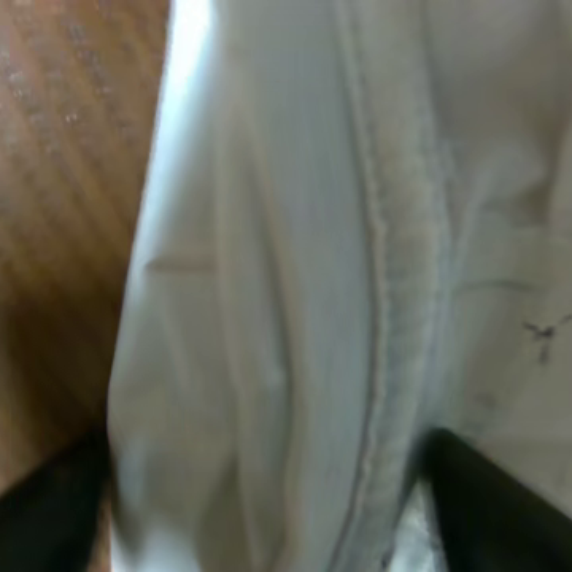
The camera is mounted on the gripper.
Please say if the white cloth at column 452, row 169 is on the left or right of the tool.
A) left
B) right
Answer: B)
